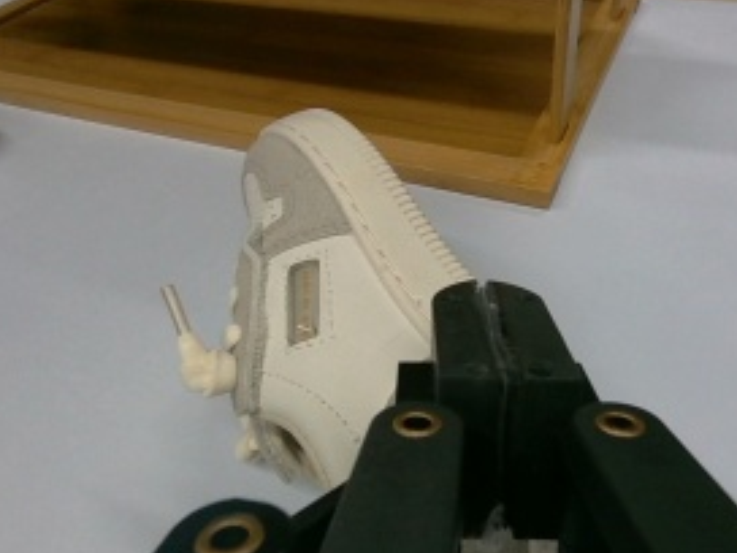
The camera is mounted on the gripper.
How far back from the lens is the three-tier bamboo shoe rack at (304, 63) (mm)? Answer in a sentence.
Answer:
The z-distance from the camera to the three-tier bamboo shoe rack at (304, 63) is 366 mm.
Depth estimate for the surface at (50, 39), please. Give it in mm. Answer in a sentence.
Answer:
From the lens, the surface at (50, 39) is about 443 mm away.
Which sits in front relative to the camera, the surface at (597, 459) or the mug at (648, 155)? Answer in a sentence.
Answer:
I can't tell, because I don't see any mug.
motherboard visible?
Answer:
No
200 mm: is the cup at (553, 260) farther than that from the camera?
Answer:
I can't tell, because I don't see any cup.
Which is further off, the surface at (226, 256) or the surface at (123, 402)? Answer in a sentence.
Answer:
Comparing the surface at (123, 402) and the surface at (226, 256), the more distant object is the surface at (226, 256).
